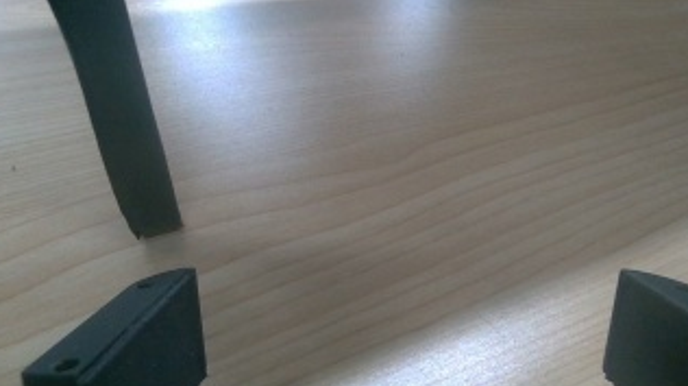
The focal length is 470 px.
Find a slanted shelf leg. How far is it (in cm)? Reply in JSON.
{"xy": [92, 18], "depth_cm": 9.4}
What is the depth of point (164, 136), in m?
0.181
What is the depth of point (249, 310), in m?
0.136
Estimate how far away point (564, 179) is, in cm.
18.7
